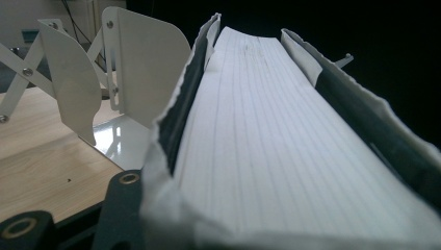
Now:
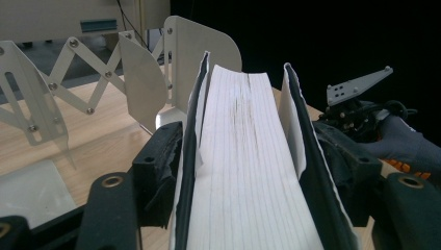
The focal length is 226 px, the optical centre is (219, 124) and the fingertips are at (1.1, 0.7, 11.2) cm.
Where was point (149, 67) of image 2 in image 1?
[83, 62]
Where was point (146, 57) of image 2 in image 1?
[77, 50]
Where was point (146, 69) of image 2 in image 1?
[80, 67]
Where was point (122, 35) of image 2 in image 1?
[44, 24]
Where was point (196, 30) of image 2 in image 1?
[140, 23]
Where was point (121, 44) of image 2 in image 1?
[42, 34]
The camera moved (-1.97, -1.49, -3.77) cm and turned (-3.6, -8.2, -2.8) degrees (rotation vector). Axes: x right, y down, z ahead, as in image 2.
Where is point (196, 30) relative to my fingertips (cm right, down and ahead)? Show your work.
In image 1: (140, 23)
Lens distortion: small
Corrected for the turn = (140, 23) rotated by (3.6, 8.2, 2.8) degrees = (178, 7)
Shift in y = 7 − 30 = -23 px
Pixels from centre = 7 − 124 = -117 px
Depth = (focal length × move down − pixels from centre × move ahead) ÷ shift = (226 × (-1.49) − (-117) × (-3.77)) ÷ (-23) = (-336.74 − 441.09) ÷ (-23) = -777.83 ÷ (-23) = 33.8 cm
Right of the camera = (x − centre x) × depth ÷ focal length = (196 − 219) × 33.8 ÷ 226 = -3.4 cm
Down from the camera = (y − centre y) × depth ÷ focal length = (30 − 124) × 33.8 ÷ 226 = -14.1 cm
From the fingertips = (right, down, depth) − fingertips = (-3.4, -14.1, 33.8) − (1.1, 0.7, 11.2) = (-4.5, -14.8, 22.6) cm
If I closed now, would that point be between the fingertips? no
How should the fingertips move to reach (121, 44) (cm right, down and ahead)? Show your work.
In image 1: (42, 34)
Lens distortion: small
Corrected for the turn = (42, 34) rotated by (3.6, 8.2, 2.8) degrees = (90, 19)
Shift in x = 90 − 121 = -31 px
Pixels from centre = 90 − 219 = -129 px
Depth = (focal length × move right − pixels from centre × move ahead) ÷ shift = (226 × (-1.97) − (-129) × (-3.77)) ÷ (-31) = (-445.22 − 486.33) ÷ (-31) = -931.55 ÷ (-31) = 30.0 cm
Right of the camera ≈ -13.2 cm
Down from the camera ≈ -10.7 cm
From the fingertips = (right, down, depth) − fingertips = (-13.2, -10.7, 30.0) − (1.1, 0.7, 11.2) = (-14.3, -11.4, 18.8) cm
If I closed now, would that point be between the fingertips? no
